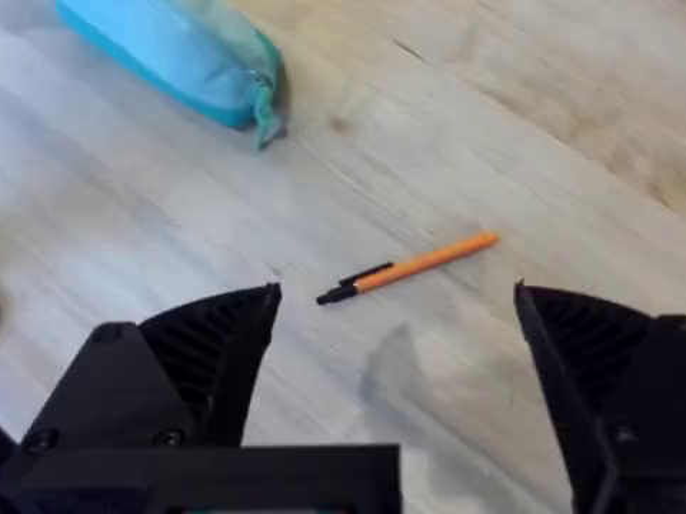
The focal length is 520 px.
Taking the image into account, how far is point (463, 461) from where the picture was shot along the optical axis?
37.0 centimetres

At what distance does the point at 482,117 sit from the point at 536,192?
7.3 cm

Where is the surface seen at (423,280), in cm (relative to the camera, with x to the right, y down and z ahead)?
(6.2, 1.8, 39.6)

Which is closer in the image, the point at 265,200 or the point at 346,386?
the point at 346,386

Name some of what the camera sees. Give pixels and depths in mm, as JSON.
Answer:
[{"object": "pen", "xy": [409, 267], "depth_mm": 390}]

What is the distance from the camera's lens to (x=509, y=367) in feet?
1.221

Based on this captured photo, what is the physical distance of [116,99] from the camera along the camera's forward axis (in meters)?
0.479

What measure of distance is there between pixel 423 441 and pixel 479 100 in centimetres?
26.5

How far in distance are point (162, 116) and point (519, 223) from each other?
31.5 centimetres

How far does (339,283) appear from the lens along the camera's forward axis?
404mm

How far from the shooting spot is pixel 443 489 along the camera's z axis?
1.216 feet

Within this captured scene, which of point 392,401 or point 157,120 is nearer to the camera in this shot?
point 392,401

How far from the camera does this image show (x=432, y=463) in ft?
1.230

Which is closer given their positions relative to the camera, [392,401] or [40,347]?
[392,401]

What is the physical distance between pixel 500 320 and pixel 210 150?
0.275 metres

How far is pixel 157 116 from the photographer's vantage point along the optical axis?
467 mm

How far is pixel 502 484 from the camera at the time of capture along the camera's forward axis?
362 millimetres

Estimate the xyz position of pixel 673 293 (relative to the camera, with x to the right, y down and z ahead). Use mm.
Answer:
(236, 26, 353)
